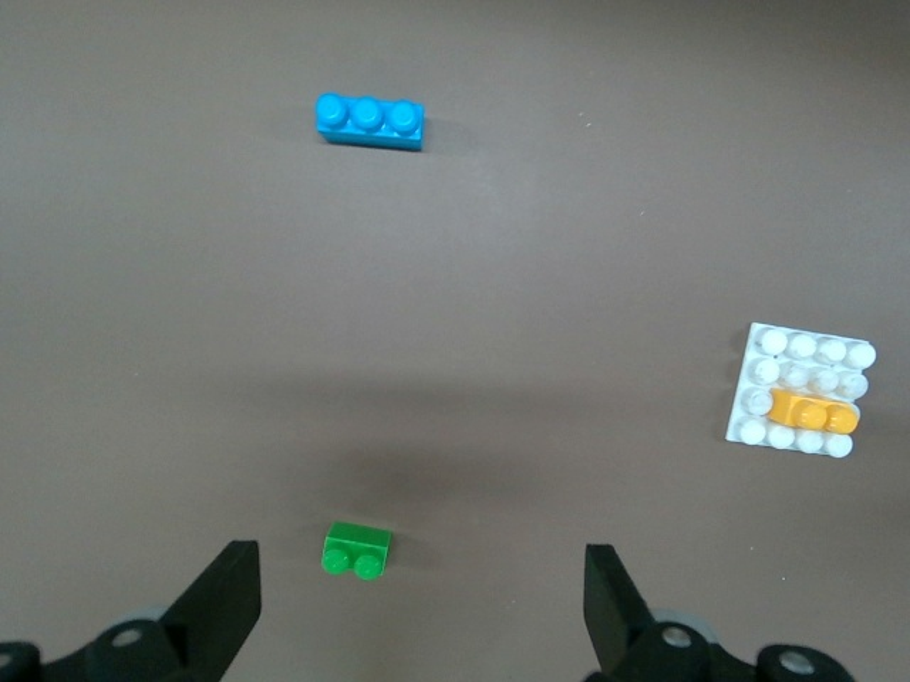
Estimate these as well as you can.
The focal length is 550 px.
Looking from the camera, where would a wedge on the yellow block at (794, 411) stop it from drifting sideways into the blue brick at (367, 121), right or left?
Left.
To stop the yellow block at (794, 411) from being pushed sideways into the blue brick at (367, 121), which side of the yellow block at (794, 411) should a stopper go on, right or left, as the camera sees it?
Left.
